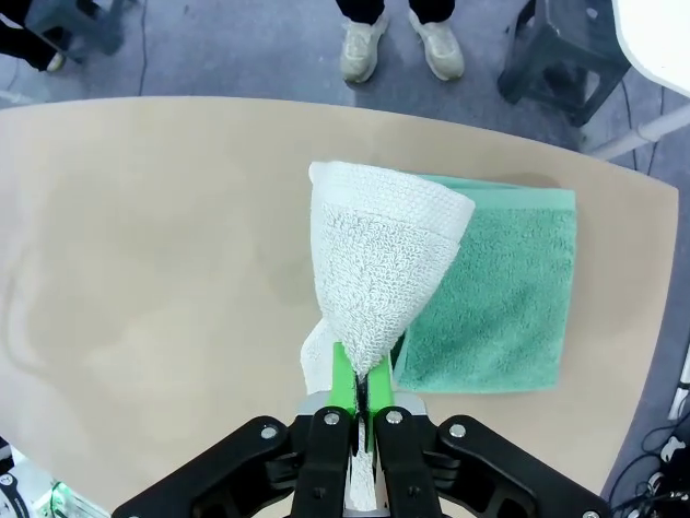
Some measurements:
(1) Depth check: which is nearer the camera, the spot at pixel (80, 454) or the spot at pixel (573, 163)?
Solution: The spot at pixel (573, 163).
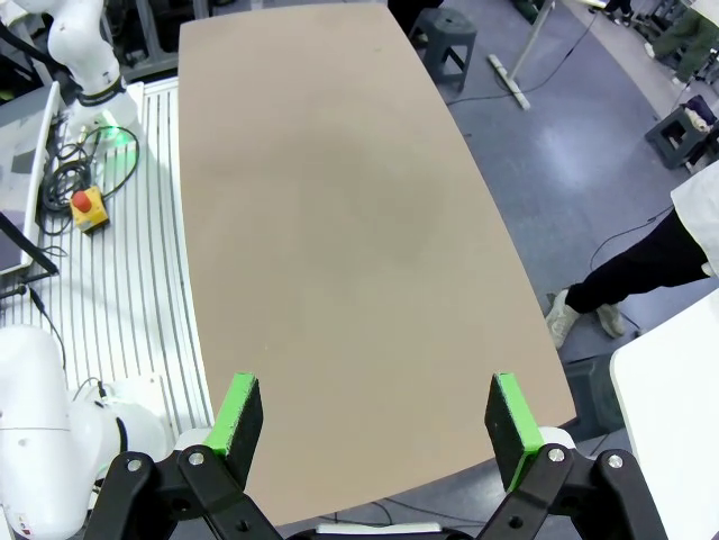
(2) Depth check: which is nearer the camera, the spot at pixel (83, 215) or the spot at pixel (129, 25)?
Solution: The spot at pixel (83, 215).
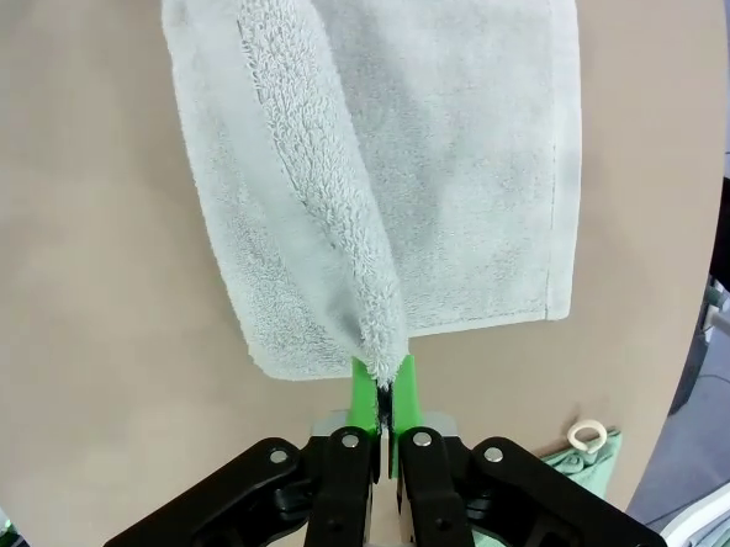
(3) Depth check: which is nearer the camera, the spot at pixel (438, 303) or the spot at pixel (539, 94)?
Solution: The spot at pixel (539, 94).
